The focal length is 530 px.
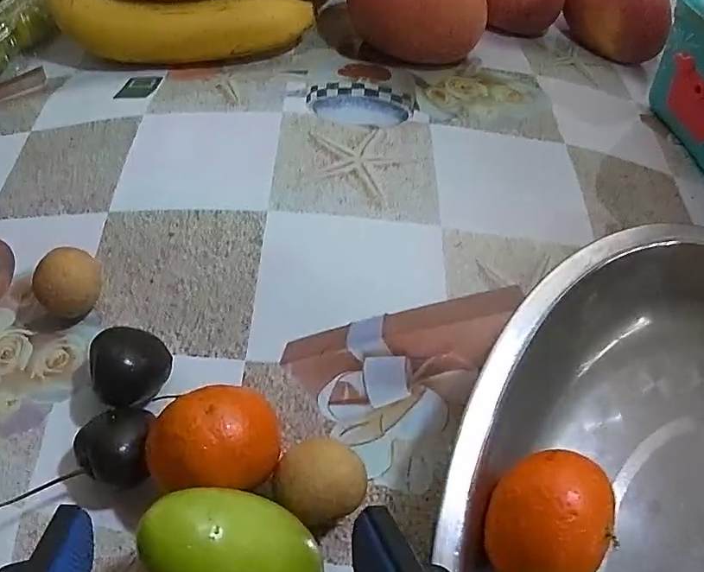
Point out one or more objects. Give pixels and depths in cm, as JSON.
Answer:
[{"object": "brown longan", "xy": [319, 480], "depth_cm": 12.9}, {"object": "steel bowl", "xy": [652, 244], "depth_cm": 16.5}, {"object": "green oval fruit", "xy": [231, 561], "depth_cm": 9.4}]

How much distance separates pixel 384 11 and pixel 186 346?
185 millimetres

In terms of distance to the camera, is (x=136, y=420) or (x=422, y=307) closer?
(x=136, y=420)

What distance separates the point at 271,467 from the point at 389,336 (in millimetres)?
64

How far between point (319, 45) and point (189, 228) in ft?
0.488

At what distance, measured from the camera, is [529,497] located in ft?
0.391

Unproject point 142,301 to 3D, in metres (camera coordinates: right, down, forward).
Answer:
(-0.075, 0.005, 0.181)

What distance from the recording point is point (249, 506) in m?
0.104

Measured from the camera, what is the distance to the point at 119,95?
0.815ft

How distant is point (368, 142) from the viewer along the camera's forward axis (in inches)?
8.93

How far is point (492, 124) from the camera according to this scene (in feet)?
0.786

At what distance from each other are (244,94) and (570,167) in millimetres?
156

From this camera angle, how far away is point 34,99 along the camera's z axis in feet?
0.832

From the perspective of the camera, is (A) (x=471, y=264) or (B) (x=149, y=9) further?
(B) (x=149, y=9)

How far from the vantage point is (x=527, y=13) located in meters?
0.277

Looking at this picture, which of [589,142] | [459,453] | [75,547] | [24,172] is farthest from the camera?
[589,142]

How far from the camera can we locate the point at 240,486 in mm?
123

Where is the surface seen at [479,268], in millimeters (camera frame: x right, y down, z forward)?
(48, -8, 194)
